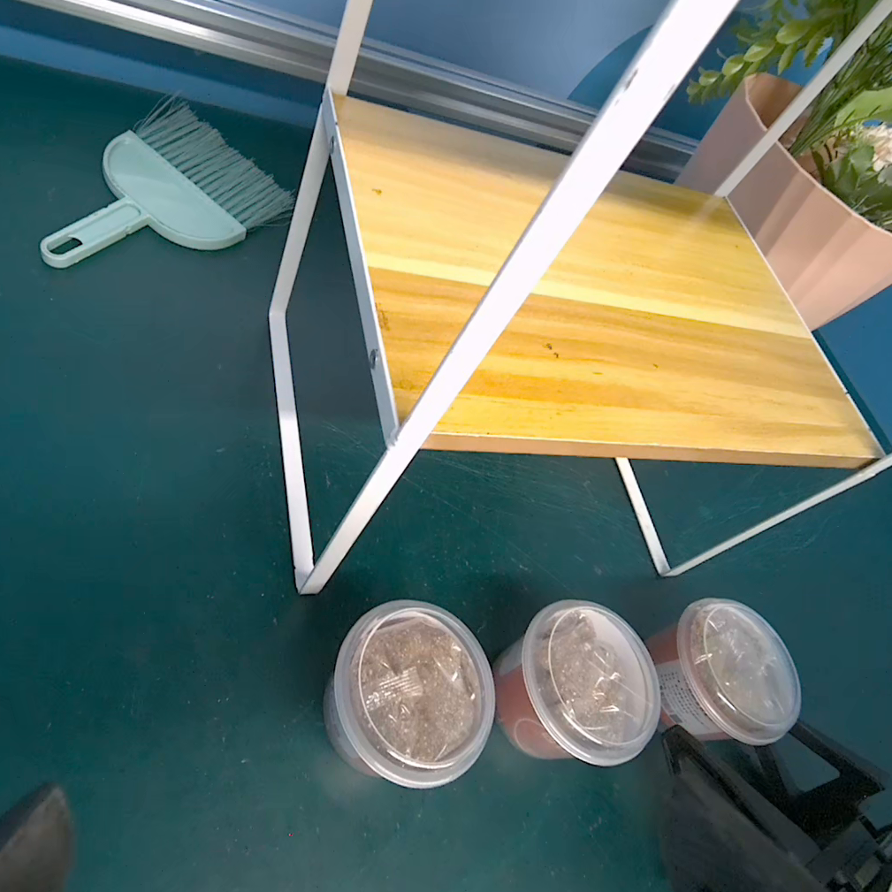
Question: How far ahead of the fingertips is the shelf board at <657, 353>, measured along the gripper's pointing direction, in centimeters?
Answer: 21.5 centimeters

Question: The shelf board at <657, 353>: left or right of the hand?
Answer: right

